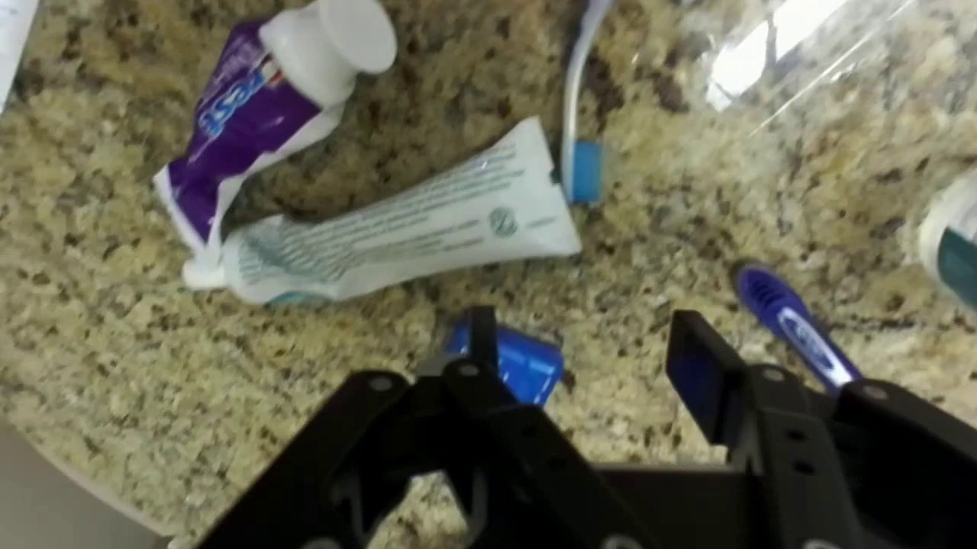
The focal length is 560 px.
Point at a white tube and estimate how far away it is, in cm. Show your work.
Position in the image: (486, 214)
Opposite edges: (235, 292), (555, 185)
Size in the image = √((555 − 235)² + (292 − 185)²) = 337 px
Physical size ≈ 13.6 cm
Depth = focal length × physical size / size in the image = 560 × 13.6 / 337 = 22.6 cm
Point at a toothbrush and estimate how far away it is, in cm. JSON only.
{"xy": [775, 303], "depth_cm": 21.6}
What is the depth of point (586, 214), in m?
0.22
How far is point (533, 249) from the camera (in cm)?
21.7
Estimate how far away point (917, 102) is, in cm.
18.6
